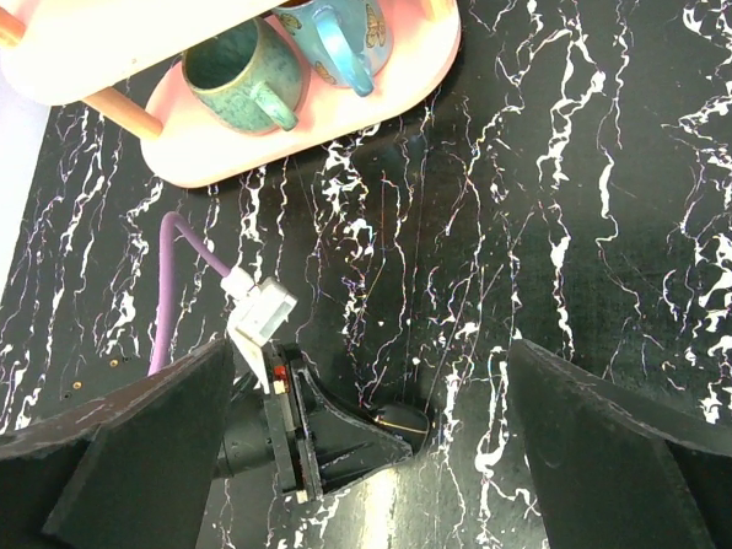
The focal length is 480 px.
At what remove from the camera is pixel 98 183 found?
0.65 metres

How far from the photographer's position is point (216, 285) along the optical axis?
53.2cm

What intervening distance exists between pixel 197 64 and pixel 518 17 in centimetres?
32.0

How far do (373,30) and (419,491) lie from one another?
1.342 feet

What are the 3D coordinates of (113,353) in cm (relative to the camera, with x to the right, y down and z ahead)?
(-29.7, 9.3, 56.4)

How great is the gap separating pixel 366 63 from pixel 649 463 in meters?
0.44

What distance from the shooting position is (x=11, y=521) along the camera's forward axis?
0.06 meters

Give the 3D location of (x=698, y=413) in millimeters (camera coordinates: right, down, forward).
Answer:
(243, 101, 342)

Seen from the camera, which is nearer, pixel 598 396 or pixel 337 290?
pixel 598 396

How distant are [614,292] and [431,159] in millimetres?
207

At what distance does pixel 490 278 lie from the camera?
1.387 ft

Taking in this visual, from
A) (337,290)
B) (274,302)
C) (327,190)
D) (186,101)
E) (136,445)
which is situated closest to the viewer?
(136,445)

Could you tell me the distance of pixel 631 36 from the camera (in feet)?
1.41

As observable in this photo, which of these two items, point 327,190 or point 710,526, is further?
point 327,190

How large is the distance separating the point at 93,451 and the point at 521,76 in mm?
481

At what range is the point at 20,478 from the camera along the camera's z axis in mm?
61

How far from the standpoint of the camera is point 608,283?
15.21 inches

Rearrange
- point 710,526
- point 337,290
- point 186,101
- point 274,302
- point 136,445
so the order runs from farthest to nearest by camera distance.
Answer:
1. point 186,101
2. point 337,290
3. point 274,302
4. point 136,445
5. point 710,526

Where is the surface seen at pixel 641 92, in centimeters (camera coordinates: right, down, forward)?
(23.9, -15.8, 41.5)

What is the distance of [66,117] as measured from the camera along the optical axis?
70.9cm

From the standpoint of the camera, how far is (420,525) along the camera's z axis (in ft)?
1.29

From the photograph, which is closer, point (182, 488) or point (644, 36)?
point (182, 488)

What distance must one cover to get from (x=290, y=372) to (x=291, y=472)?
69 millimetres
